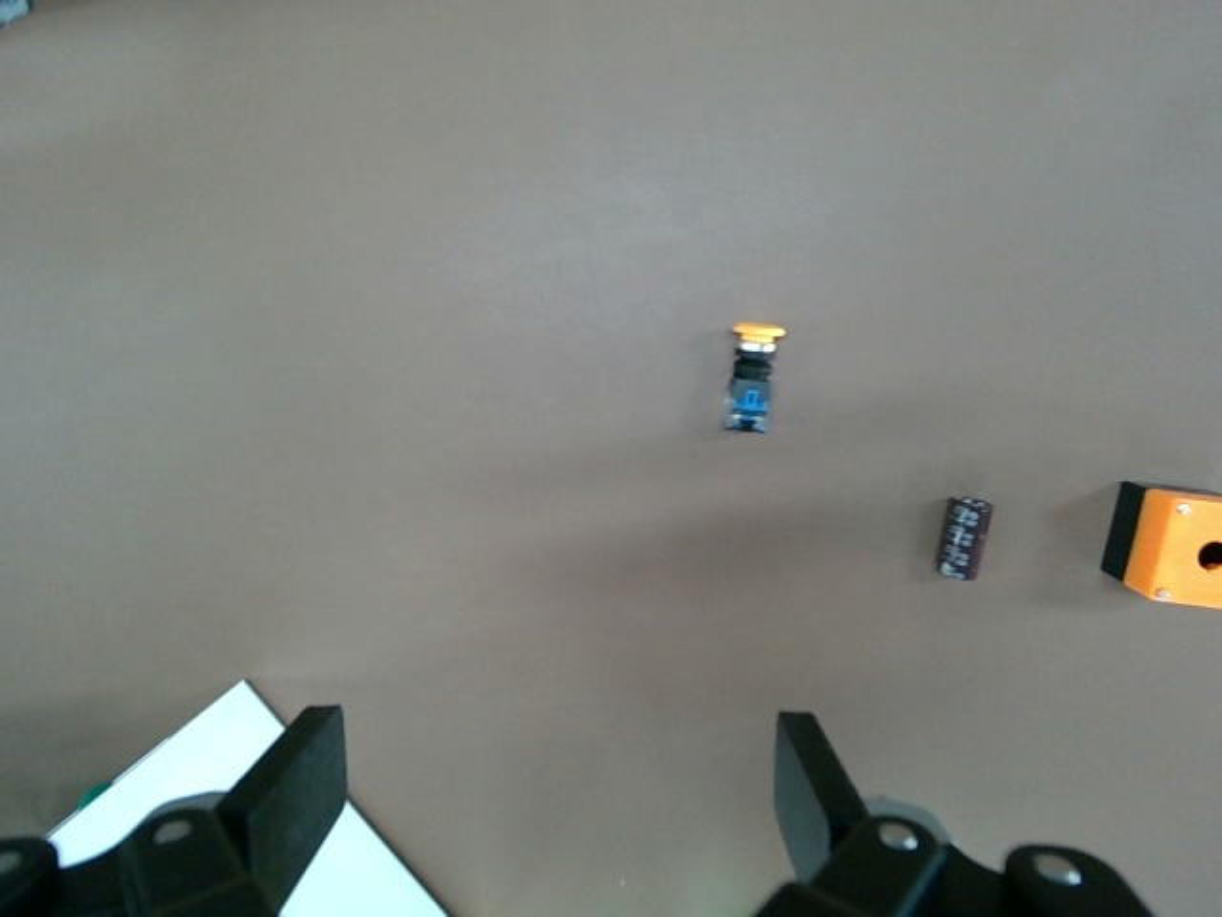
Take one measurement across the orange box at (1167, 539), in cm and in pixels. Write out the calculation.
True size ≈ 8.3 cm
Endpoints: (1159, 601), (1174, 487)
Size in pixels = √((1174 − 1159)² + (601 − 487)²) = 115 px
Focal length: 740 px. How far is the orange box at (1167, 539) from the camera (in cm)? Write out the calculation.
Distance = focal length × true size / size in pixels = 740 × 8.3 / 115 = 53.4 cm
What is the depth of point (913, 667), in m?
0.62
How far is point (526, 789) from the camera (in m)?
0.67
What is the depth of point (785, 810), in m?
0.14
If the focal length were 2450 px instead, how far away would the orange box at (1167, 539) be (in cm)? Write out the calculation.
Distance = focal length × true size / size in pixels = 2450 × 8.3 / 115 = 176.8 cm
